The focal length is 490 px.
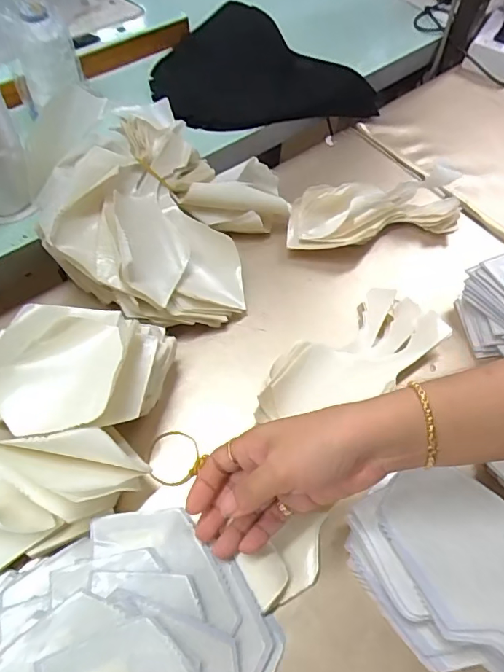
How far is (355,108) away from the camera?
2.068ft

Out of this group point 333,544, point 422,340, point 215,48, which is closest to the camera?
point 333,544

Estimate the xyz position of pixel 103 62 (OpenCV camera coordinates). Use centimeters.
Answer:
(-18.1, -33.2, 59.6)

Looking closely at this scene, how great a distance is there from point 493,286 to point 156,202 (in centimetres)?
32.8

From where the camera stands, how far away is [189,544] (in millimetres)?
355

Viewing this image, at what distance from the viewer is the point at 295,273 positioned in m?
0.517

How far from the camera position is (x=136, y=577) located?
1.073ft

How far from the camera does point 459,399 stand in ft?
0.989

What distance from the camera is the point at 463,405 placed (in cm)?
30.0

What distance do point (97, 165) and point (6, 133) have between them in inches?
3.33

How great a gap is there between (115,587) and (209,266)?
11.12 inches

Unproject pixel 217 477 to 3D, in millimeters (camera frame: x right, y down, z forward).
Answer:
(-25, 100, 348)

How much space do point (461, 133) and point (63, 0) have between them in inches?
20.84

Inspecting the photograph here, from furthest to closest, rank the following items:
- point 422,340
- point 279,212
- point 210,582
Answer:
point 279,212 → point 422,340 → point 210,582

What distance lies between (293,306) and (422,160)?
27.4 cm

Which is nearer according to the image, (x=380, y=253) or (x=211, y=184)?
(x=211, y=184)

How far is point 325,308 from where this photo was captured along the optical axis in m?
0.502

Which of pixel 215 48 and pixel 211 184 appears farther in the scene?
pixel 215 48

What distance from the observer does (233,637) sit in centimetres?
32.9

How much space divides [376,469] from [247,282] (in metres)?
0.252

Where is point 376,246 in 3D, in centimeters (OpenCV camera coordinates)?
(13.6, -9.8, 53.9)

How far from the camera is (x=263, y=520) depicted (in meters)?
0.346
